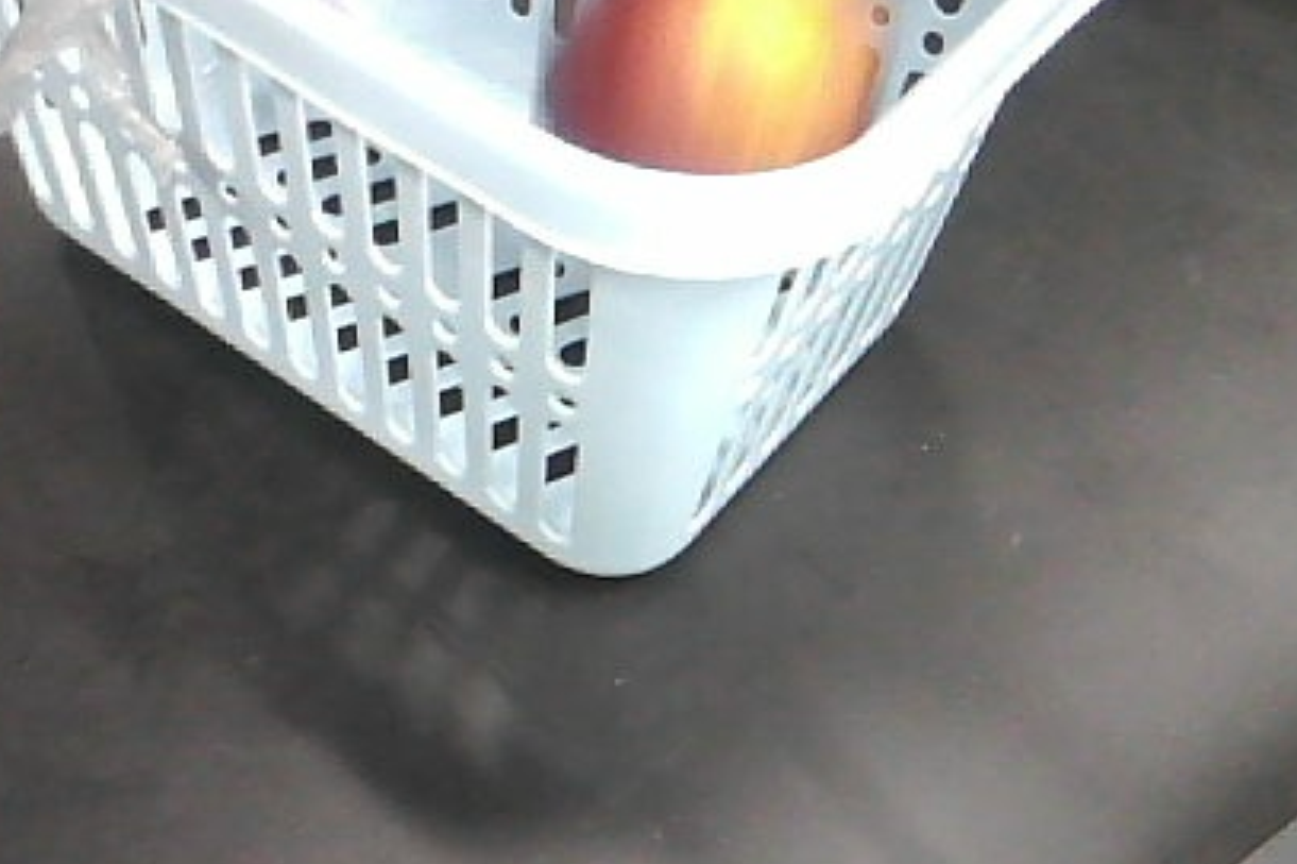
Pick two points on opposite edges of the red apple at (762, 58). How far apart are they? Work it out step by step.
True size ≈ 8.0 cm
Endpoints: (559, 58), (874, 58)
Apparent size = 874 − 559 = 315 px
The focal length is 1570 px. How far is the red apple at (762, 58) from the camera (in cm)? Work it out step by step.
Depth = focal length × true size / apparent size = 1570 × 8.0 / 315 = 39.9 cm
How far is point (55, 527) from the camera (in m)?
0.405
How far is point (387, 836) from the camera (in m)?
0.366
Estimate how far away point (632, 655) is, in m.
0.395
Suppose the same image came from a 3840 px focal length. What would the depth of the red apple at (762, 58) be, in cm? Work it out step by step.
Depth = focal length × true size / apparent size = 3840 × 8.0 / 315 = 97.5 cm
